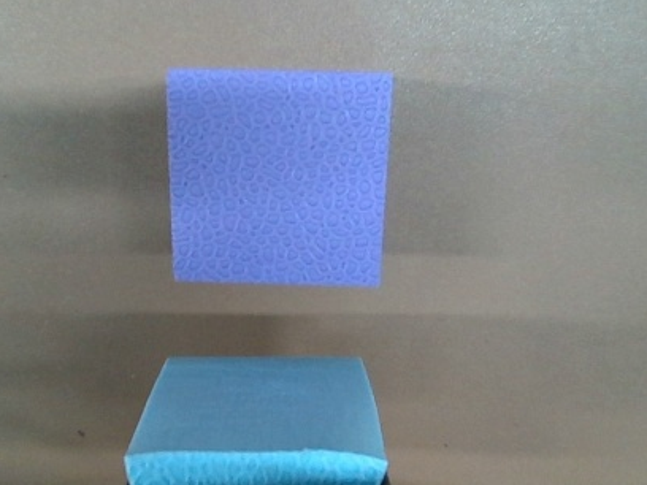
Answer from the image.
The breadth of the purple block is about 0.057 metres.
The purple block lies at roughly 0.160 metres from the camera.
